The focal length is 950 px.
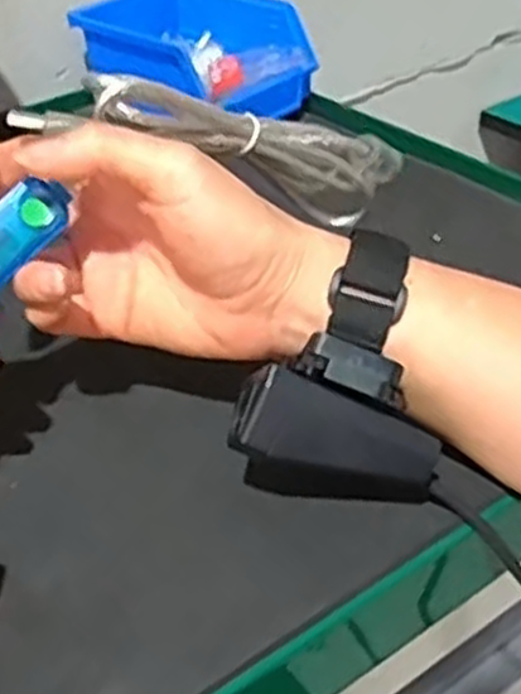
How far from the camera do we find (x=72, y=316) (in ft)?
1.25

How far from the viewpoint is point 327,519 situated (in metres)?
0.36

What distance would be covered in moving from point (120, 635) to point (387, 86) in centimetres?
70.5

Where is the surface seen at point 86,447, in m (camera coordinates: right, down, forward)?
(-0.074, 0.043, 0.399)

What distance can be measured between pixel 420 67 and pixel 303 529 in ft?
2.27

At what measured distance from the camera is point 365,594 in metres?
0.34

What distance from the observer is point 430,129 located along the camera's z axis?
949 millimetres

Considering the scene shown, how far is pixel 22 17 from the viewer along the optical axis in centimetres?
66.0

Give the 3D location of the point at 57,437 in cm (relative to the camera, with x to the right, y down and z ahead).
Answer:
(-8.8, 3.9, 40.6)

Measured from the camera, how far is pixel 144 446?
398mm

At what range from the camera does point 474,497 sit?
0.37m

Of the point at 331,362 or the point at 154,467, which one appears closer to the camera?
the point at 331,362

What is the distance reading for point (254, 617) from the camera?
0.33m

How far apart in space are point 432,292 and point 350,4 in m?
0.59

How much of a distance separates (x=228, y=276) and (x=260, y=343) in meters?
0.04

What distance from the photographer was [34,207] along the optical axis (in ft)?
1.16

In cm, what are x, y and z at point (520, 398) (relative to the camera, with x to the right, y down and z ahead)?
(9.3, 1.9, 34.4)

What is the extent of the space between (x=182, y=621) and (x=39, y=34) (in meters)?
0.49

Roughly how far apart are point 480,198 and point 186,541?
312 millimetres
